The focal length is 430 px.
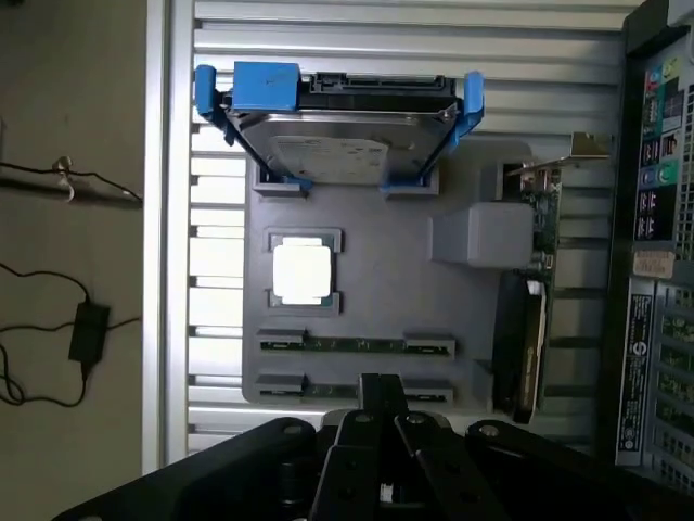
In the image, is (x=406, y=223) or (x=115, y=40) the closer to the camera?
(x=406, y=223)

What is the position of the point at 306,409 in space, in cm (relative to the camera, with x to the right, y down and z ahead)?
(-3.2, 11.5, 33.9)

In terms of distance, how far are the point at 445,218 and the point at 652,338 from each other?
0.599 feet

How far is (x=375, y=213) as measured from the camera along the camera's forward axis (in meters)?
0.324

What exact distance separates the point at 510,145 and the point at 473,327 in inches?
5.54

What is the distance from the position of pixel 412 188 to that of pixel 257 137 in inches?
4.74

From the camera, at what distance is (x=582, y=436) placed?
0.337 metres

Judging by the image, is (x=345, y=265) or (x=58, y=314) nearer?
(x=345, y=265)

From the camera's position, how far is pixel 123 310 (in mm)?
1207

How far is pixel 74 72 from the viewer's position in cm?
120.6

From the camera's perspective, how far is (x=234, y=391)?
1.117 ft

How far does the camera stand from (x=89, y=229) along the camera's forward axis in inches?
47.37

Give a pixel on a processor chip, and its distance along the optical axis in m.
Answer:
(303, 271), 0.314 m

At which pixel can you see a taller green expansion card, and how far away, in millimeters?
(531, 294), 253 millimeters

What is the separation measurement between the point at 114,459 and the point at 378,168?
135.4 centimetres

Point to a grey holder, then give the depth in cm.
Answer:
(380,282), 32.6 cm

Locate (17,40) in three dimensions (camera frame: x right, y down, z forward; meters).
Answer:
(-0.940, -0.644, 1.211)

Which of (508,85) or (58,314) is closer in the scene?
(508,85)

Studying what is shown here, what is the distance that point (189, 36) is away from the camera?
0.331 metres

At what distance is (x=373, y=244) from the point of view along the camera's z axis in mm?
325
